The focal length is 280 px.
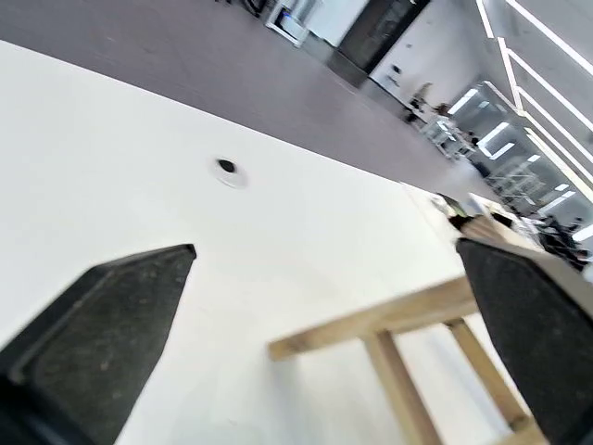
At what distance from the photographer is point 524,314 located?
6.7cm

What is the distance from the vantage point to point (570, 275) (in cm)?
6.4

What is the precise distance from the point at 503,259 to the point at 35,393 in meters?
0.102

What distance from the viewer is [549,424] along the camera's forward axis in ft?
0.202

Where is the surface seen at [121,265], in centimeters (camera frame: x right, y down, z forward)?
(-4.4, 0.7, 6.7)

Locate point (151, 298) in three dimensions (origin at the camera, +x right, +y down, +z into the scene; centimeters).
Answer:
(-4.2, 1.6, 7.5)

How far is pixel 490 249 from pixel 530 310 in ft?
0.070

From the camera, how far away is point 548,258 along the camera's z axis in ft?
0.233

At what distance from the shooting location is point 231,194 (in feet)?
1.370

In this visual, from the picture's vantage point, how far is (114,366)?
0.199ft

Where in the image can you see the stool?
(388, 319)

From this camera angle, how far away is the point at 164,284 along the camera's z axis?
0.083 metres

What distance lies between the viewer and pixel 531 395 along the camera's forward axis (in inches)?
2.67

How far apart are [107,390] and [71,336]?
0.053ft
